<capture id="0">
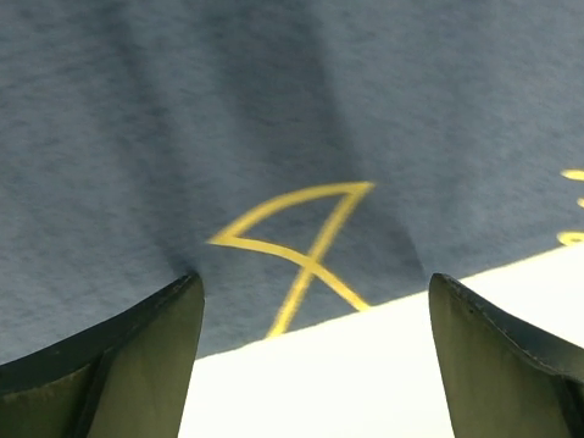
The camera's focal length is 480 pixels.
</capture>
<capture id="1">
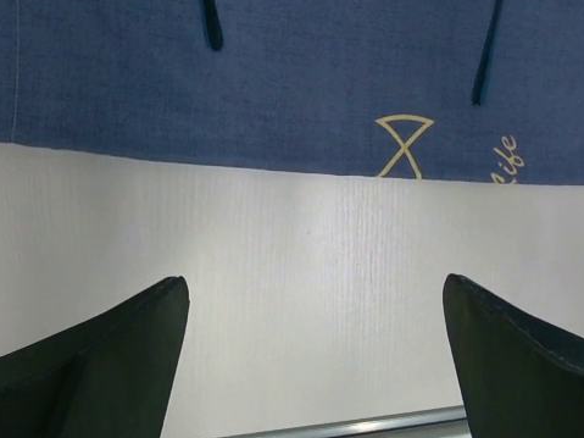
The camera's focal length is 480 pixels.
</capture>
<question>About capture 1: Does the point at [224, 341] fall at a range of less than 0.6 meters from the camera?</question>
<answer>yes</answer>
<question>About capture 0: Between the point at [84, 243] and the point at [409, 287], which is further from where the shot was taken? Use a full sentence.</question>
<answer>Depth comparison of the point at [409, 287] and the point at [84, 243]: the farther is the point at [409, 287].</answer>
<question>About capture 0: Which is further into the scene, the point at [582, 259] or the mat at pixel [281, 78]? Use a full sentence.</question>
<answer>Between the mat at pixel [281, 78] and the point at [582, 259], the one that lies farther from the camera is the point at [582, 259].</answer>
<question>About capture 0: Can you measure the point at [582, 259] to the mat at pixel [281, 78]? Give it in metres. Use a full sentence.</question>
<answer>A string stretched from the point at [582, 259] to the mat at pixel [281, 78] would measure 0.134 meters.</answer>
